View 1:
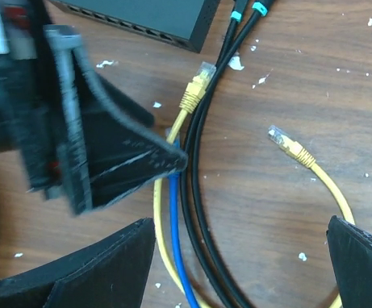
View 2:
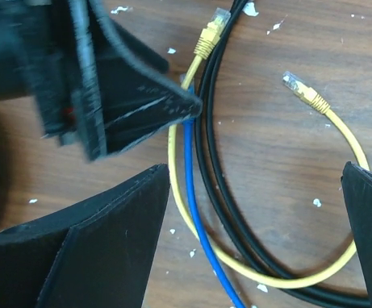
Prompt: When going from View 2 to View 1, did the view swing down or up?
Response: up

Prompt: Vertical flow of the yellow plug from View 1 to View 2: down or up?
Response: up

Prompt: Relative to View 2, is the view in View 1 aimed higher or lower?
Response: higher

